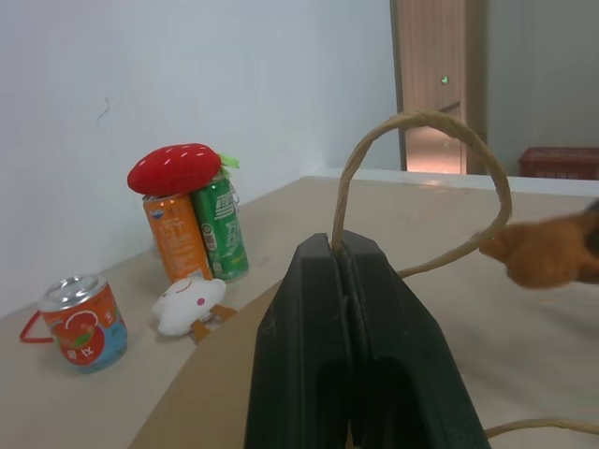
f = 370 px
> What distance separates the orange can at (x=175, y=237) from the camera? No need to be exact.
465 mm
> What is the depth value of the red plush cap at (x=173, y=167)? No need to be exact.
443 mm
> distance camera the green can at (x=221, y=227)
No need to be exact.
497 mm
